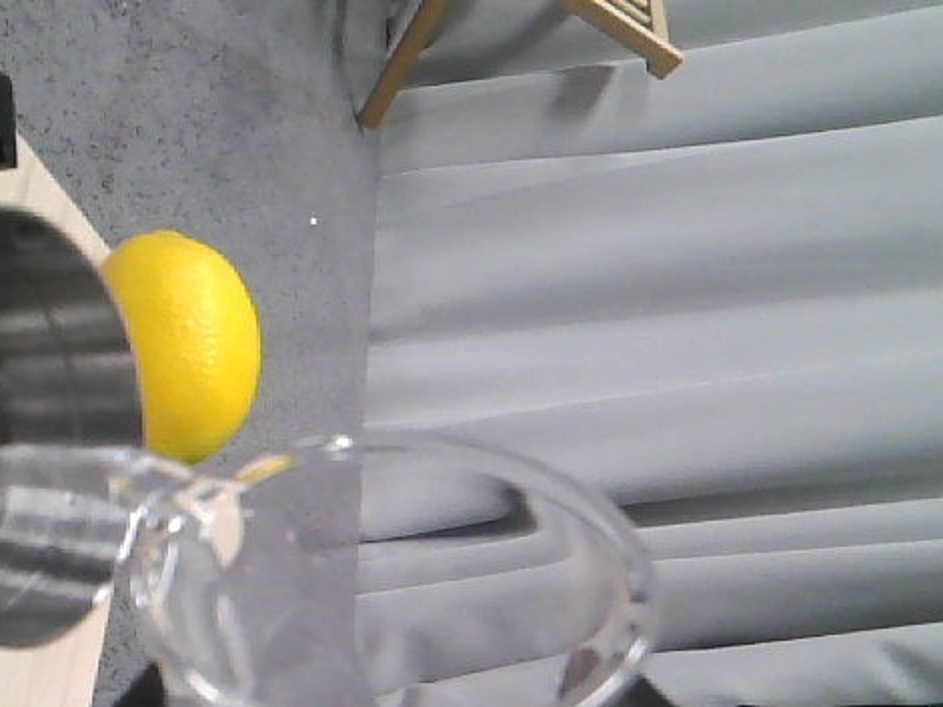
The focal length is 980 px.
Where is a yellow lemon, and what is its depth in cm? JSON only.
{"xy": [183, 301], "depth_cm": 33.9}
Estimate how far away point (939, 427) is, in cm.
65.0
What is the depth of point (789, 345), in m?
0.749
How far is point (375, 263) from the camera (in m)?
0.859
